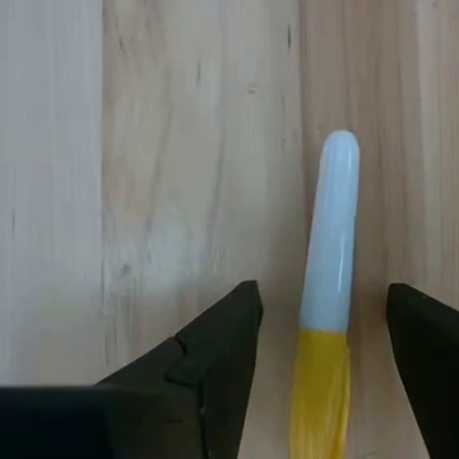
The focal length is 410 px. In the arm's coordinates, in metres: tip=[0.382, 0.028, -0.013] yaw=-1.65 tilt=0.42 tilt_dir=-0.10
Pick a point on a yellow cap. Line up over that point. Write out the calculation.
Yellow cap: pixel (320, 393)
Where the gripper would land: (326, 305)
Offset right in the picture ≈ -0.002 m
Offset up in the picture ≈ -0.020 m
Picture right, in the arm's axes = (cos(yaw), sin(yaw)) = (cos(-1.65), sin(-1.65)) = (-0.079, -0.997)
Picture up, in the arm's axes = (-sin(yaw), cos(yaw)) = (0.997, -0.079)
Move = offset right * picture right + offset up * picture up = -0.002 * (-0.079, -0.997) + (-0.020) * (0.997, -0.079) = (-0.020, 0.004) m
Target = tip + move = (0.382, 0.028) + (-0.020, 0.004) = (0.362, 0.032) m
Length of the move = sqrt((-0.020)^2 + 0.004^2) = 0.02040 m
Lined up before the move (within 0.02 m)? 0.02040 >= 0.02, so no
